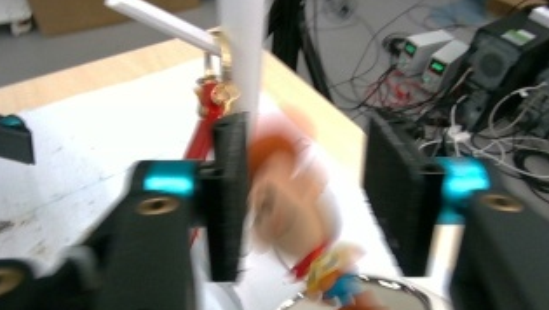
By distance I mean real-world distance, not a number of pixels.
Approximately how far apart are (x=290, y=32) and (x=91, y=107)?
1.087 metres

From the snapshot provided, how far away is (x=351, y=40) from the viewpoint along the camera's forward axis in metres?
1.903

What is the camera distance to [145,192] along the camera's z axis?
0.081 meters

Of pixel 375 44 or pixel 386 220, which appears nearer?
pixel 386 220

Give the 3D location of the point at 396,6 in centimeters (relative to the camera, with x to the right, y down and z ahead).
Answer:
(70.9, -86.6, 221.2)

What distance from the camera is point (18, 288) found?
0.057 meters

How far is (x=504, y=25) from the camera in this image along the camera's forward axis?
1282mm

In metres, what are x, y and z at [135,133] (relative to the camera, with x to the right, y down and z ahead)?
(-0.143, -0.022, 0.390)

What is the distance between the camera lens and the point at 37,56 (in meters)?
1.591

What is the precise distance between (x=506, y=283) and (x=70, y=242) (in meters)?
0.318

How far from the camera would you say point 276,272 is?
0.279m

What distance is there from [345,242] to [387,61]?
5.354 feet

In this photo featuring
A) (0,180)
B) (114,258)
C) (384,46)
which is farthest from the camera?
(384,46)

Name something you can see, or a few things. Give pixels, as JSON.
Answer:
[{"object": "blurred little figurine", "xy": [300, 209]}]

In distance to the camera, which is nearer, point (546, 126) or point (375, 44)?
point (546, 126)

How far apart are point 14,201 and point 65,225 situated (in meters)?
0.055

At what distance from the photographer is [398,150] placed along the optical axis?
0.090 meters

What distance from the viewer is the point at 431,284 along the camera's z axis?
292mm
